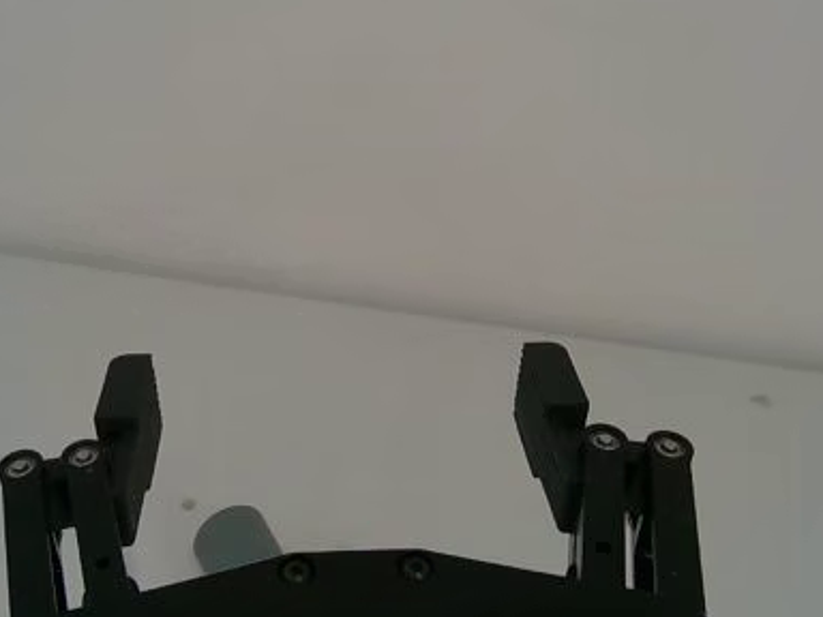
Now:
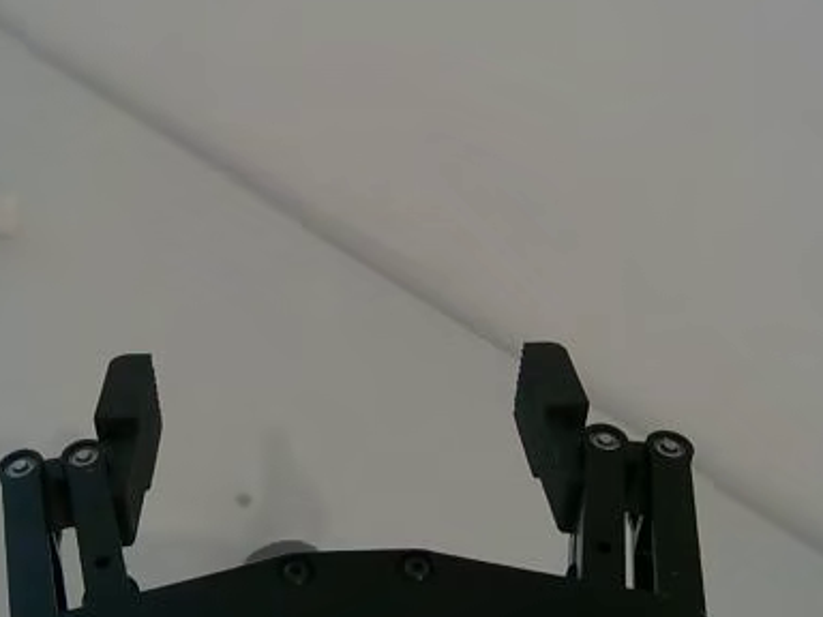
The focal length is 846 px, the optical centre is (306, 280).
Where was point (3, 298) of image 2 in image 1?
out of view
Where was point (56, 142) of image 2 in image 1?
out of view
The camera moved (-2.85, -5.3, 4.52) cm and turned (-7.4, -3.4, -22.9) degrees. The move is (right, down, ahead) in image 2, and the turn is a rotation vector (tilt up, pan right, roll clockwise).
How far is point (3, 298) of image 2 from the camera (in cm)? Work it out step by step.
Same point in image 1: out of view, so can't triangulate
Depth by eye ≈ 34.4 cm
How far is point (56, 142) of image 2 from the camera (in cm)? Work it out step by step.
Same point in image 1: out of view, so can't triangulate
Depth by eye ≈ 42.4 cm
